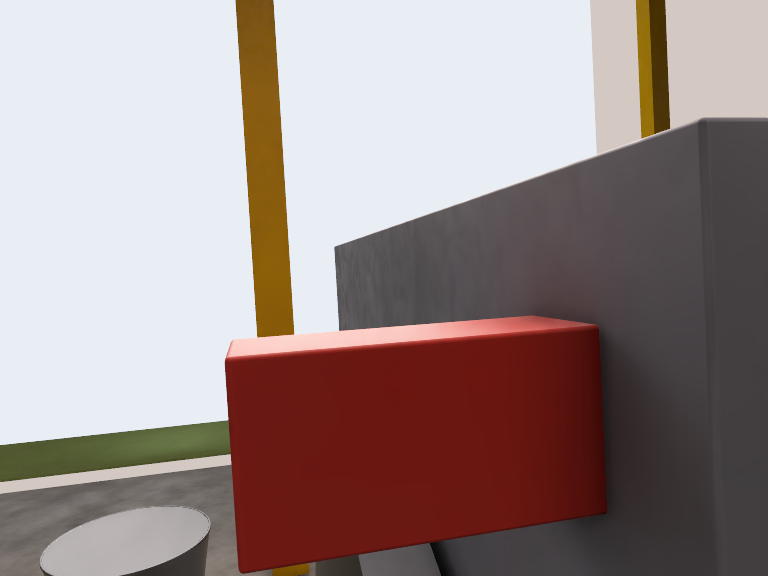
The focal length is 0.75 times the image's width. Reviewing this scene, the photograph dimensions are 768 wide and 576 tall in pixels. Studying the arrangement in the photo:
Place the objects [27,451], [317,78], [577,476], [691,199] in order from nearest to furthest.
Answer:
[691,199] → [577,476] → [317,78] → [27,451]

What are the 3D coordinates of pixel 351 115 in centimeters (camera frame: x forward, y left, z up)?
(505.3, 28.3, 150.2)

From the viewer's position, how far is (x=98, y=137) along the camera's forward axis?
4.614m

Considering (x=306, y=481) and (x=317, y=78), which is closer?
(x=306, y=481)

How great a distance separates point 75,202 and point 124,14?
5.096 feet

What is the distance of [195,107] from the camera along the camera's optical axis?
476.9cm

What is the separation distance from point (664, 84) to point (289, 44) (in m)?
3.091

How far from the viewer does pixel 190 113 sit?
4.762m

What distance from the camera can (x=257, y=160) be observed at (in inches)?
110.45

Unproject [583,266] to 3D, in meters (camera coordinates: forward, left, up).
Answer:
(0.248, -0.085, 0.009)

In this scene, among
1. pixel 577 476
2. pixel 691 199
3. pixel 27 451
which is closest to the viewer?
pixel 691 199

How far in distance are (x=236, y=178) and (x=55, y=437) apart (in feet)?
8.262

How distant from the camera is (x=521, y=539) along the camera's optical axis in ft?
1.074

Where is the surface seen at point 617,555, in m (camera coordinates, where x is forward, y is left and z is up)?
(0.237, -0.096, -0.109)

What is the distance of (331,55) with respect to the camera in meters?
5.004

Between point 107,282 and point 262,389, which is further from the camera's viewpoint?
point 107,282

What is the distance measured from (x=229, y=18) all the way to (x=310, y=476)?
5.293 m

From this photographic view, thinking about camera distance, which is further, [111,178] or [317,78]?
[317,78]

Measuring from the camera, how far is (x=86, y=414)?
463.9 centimetres

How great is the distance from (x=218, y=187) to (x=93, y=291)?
129.3cm

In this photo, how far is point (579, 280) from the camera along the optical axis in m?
0.252

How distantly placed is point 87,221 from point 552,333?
16.504 feet

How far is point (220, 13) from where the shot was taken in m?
4.796
